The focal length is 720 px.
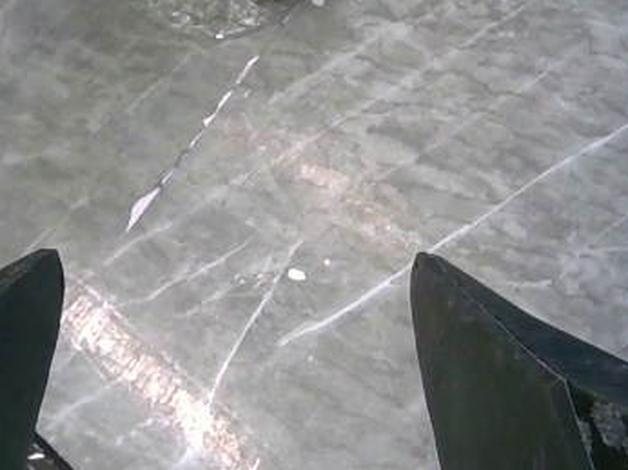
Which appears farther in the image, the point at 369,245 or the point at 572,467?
the point at 369,245

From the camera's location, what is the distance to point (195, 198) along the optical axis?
35.1cm

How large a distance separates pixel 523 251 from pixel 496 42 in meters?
0.101

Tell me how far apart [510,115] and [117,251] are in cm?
20.0

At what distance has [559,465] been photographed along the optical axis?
0.079 meters

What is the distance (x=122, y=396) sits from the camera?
0.335 m

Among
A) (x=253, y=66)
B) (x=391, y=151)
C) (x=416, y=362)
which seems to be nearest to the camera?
(x=416, y=362)

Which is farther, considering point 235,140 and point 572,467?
point 235,140

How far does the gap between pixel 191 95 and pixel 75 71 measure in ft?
0.239

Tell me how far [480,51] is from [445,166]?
0.195 feet

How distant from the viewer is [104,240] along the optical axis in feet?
1.165

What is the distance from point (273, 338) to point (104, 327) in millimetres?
85

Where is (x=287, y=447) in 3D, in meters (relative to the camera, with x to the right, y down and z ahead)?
(-0.012, 0.092, 0.317)

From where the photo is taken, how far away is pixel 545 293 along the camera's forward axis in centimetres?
31.2

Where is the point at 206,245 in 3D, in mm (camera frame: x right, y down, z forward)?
(-53, 5, 345)

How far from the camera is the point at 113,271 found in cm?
35.1

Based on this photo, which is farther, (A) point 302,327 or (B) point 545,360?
(A) point 302,327

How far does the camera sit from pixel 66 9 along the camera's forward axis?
1.287 feet

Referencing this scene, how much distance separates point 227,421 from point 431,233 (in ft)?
0.407

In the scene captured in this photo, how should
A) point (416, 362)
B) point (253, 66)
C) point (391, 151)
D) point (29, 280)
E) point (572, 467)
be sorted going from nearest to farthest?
point (572, 467) < point (29, 280) < point (416, 362) < point (391, 151) < point (253, 66)

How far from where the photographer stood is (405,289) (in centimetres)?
32.3

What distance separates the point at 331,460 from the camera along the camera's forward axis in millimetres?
312

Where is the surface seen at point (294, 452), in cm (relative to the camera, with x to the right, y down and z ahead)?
(-0.9, 9.4, 31.6)
